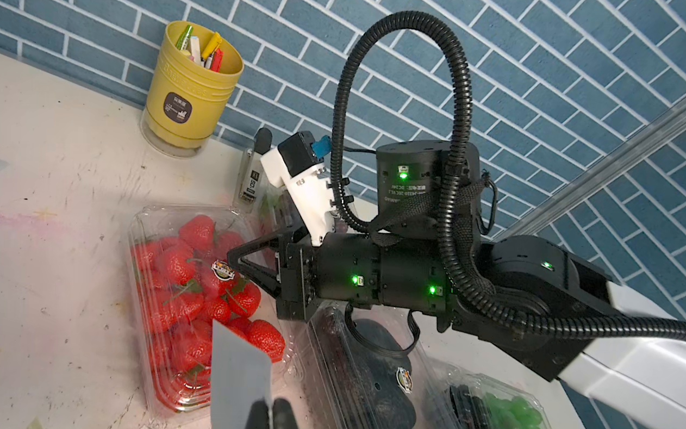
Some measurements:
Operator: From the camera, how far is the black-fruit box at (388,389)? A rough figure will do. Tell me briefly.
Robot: Roughly 41 cm from the viewpoint.
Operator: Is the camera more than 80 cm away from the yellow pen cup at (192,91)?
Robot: No.
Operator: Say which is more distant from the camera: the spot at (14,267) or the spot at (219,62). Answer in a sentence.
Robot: The spot at (219,62) is more distant.
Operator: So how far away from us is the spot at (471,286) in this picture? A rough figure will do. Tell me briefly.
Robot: 26 cm, roughly.
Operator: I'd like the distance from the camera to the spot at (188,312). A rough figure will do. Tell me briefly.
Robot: About 34 cm.
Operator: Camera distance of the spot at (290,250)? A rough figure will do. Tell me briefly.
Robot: Estimated at 30 cm.
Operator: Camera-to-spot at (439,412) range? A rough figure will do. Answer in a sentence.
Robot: The camera is 46 cm from the spot at (439,412).
